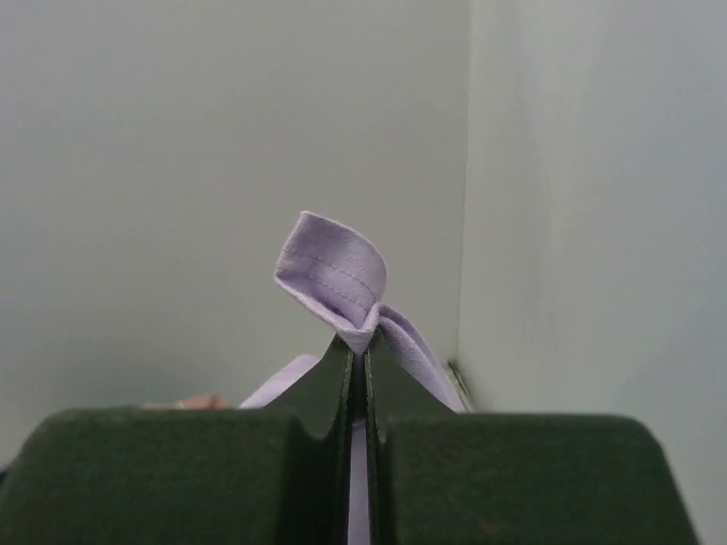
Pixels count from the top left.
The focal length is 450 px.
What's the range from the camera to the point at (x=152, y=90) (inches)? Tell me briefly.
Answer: The point at (x=152, y=90) appears at a camera distance of 21.3 inches.
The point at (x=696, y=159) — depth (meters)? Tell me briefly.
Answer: The point at (x=696, y=159) has a depth from the camera of 0.309 meters.
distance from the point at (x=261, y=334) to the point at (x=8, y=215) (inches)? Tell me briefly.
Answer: The 3D distance between the point at (x=261, y=334) and the point at (x=8, y=215) comes to 15.5 inches.
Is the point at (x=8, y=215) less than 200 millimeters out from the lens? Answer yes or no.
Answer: no
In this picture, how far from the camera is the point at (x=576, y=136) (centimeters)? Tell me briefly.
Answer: The point at (x=576, y=136) lies at roughly 42.6 centimeters from the camera.
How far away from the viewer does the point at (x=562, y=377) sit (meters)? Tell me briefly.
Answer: Looking through the camera, the point at (x=562, y=377) is about 0.534 meters away.
